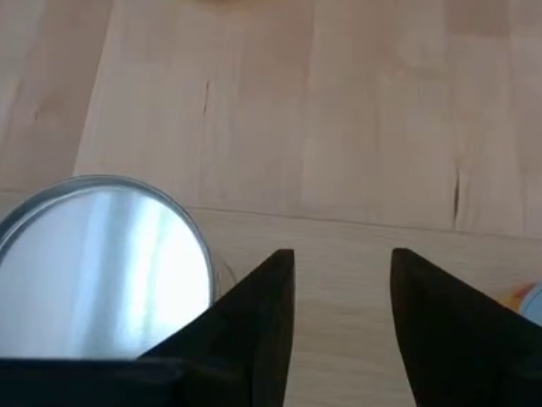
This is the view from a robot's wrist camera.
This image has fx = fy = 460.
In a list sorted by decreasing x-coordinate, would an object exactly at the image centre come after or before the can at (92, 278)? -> before
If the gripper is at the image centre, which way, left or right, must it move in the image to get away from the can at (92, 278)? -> right
